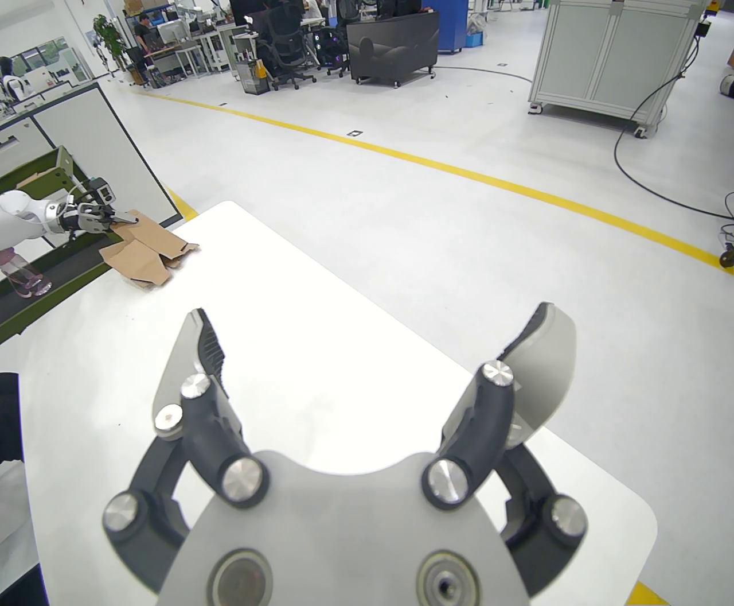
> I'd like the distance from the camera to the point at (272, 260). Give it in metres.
0.58
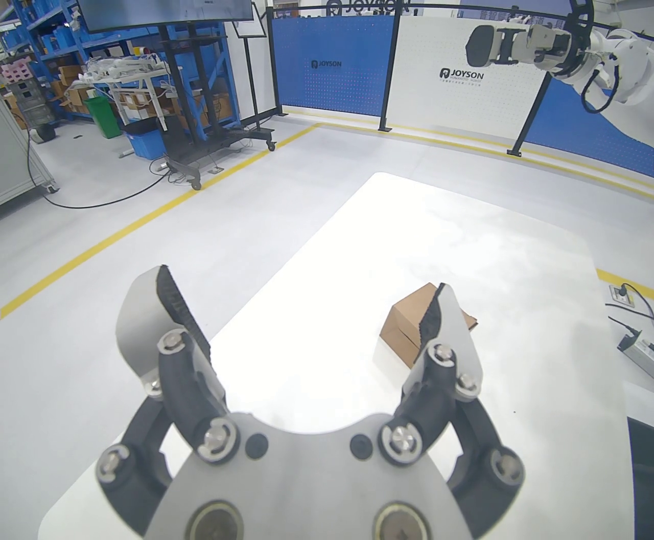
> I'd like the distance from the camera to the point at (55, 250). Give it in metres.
1.50
